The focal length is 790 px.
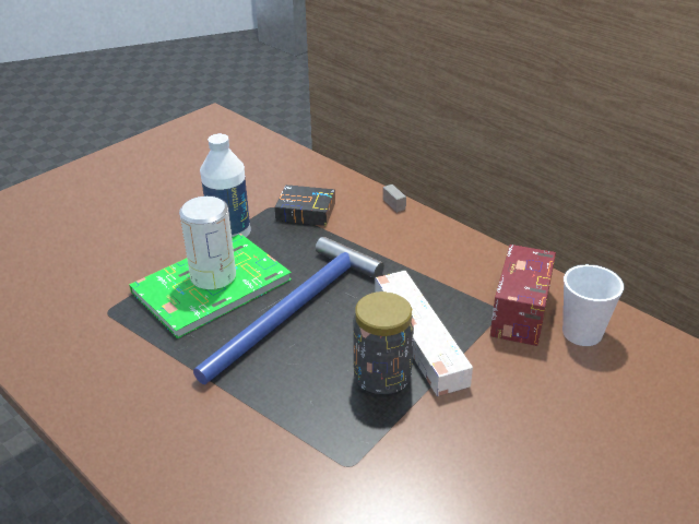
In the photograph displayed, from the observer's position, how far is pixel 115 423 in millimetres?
957

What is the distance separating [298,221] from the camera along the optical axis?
1.288 m

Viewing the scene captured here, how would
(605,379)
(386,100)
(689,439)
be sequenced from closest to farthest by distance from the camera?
(689,439), (605,379), (386,100)

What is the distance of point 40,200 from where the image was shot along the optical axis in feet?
4.452

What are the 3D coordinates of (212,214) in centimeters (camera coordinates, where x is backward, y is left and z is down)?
(-106.8, 18.5, -6.4)

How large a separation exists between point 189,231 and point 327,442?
1.141 feet

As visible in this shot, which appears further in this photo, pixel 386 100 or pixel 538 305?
pixel 386 100

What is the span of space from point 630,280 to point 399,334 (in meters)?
0.686

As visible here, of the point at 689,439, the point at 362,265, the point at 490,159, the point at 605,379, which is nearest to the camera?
the point at 689,439

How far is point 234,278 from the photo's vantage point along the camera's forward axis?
114.6cm

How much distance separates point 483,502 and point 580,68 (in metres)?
0.784

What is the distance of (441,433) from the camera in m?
0.937

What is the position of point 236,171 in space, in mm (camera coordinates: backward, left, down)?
(-1187, 170, -135)

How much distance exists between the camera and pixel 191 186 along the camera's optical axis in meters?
1.388

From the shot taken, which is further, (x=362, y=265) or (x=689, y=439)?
(x=362, y=265)

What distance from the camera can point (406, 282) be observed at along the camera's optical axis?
43.66 inches

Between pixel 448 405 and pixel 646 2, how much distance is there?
691 millimetres

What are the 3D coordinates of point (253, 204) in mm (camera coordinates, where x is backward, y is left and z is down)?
(-1338, 162, -97)

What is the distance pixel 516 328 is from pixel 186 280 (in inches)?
18.66

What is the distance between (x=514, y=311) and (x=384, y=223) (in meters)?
0.328

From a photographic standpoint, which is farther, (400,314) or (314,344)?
(314,344)

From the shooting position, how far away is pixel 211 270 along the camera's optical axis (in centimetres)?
110.6

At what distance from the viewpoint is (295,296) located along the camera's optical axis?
1.103 m
